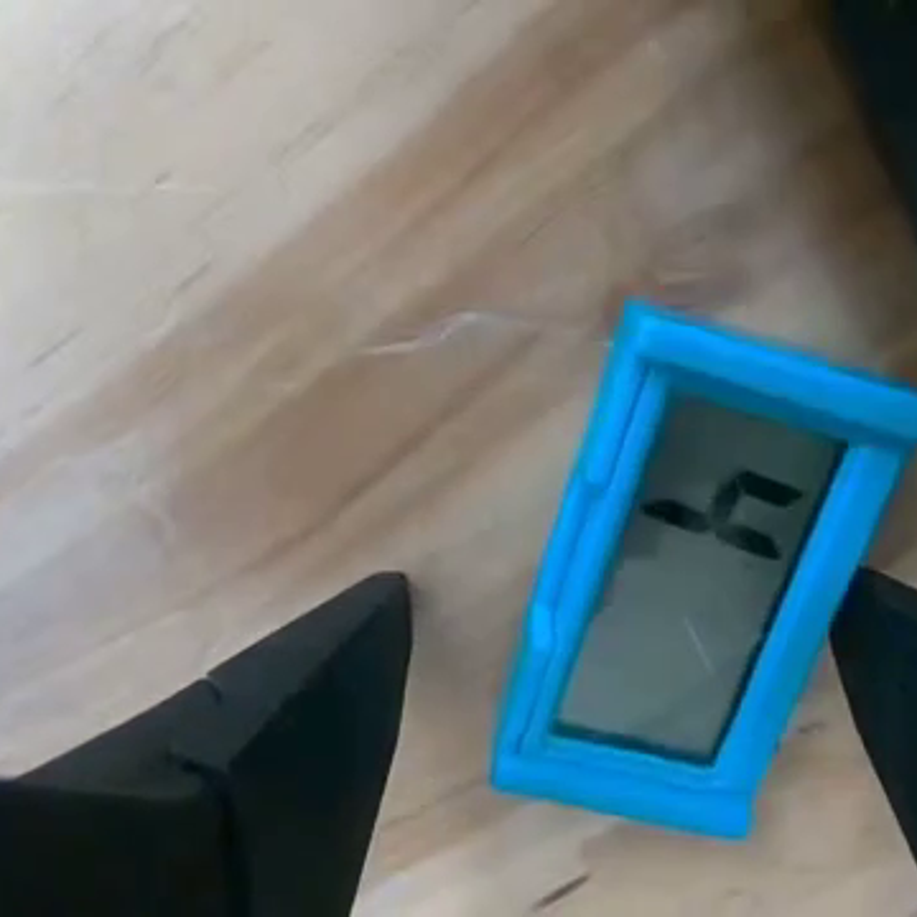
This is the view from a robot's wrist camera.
I need to point straight at the blue timer located at (709,574). How much left/right, how much up/down? Use cm.
right: 0.9 cm and up: 0.4 cm
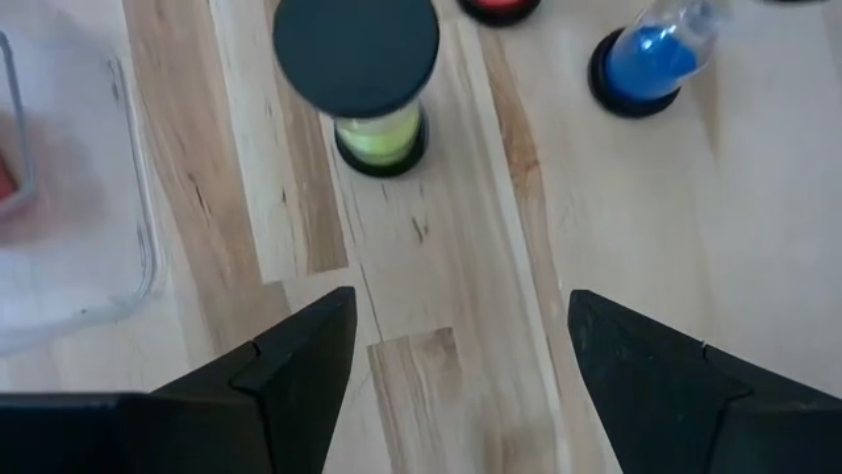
I need to point straight at the black-capped hourglass located at (358,79). How much left/right, how much up/down?
A: right: 2.8 cm and down: 5.7 cm
B: left: 2.8 cm and up: 5.7 cm
C: right: 2.8 cm and up: 5.7 cm
D: left: 2.8 cm and down: 5.7 cm
B
